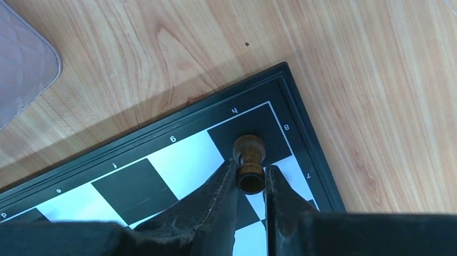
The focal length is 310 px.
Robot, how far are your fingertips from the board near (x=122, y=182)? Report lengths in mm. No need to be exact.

74 mm.

